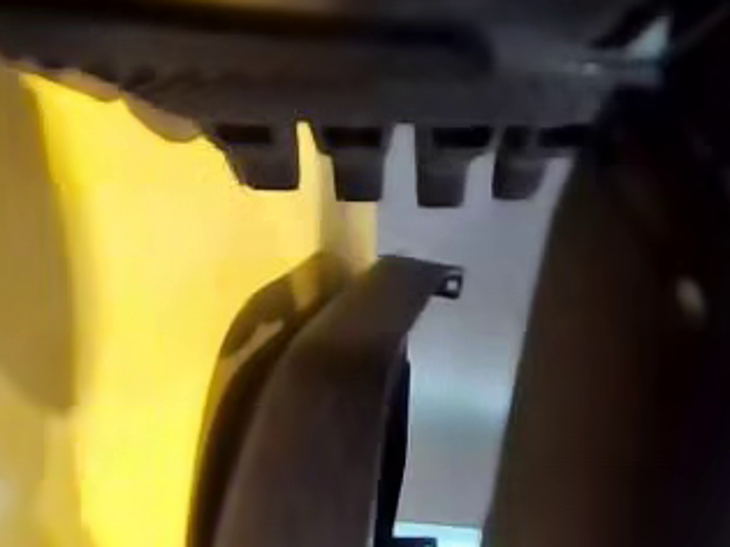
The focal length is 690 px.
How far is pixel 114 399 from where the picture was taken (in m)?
0.130

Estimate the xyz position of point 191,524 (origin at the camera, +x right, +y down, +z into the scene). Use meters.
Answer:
(-0.040, 0.059, 0.167)

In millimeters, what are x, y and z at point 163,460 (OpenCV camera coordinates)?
(-42, 40, 150)

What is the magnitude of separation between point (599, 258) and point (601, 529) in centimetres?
2.2

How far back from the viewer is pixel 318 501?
0.166 m

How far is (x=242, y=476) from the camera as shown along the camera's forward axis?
0.171m

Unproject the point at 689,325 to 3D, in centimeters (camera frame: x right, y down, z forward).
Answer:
(2.3, 0.4, 4.8)

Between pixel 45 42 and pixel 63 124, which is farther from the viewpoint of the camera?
pixel 63 124

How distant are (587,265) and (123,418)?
0.103 meters

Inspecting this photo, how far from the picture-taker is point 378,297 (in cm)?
22.9

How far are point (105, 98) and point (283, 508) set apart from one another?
0.102m

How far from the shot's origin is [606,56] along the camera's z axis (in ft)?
0.169

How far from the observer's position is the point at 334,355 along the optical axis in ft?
0.615

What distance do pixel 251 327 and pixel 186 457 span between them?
4.0 cm

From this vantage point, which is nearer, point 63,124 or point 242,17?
point 242,17

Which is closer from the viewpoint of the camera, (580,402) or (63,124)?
(580,402)

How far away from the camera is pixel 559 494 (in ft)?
0.201

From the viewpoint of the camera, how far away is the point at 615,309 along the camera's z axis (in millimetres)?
54

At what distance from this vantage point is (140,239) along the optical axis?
0.131m

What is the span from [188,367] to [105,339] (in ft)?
0.115
